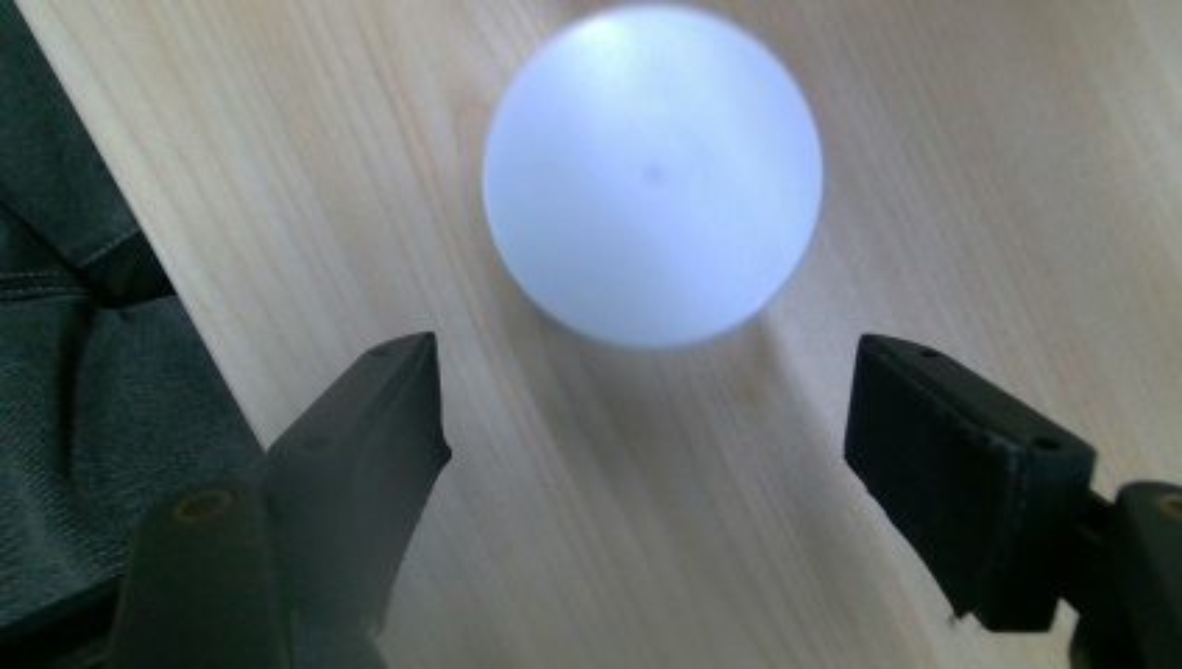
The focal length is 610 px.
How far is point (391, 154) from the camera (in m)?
0.125
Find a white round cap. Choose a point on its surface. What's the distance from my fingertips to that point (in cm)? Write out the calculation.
Where the fingertips would meet: at (638, 369), depth ≈ 11.2 cm
White round cap: at (653, 146), depth ≈ 7.1 cm
Ahead = object depth − fingertip depth = 7.1 − 11.2 = -4.1 cm
Right of the fingertips ≈ -0.1 cm
Down from the fingertips ≈ -2.9 cm
Straight-line distance = √(ahead² + right² + down²) = √((-4.1)² + (-0.1)² + (-2.9)²) = 5.0 cm
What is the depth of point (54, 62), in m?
0.122
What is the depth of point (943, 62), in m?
0.123
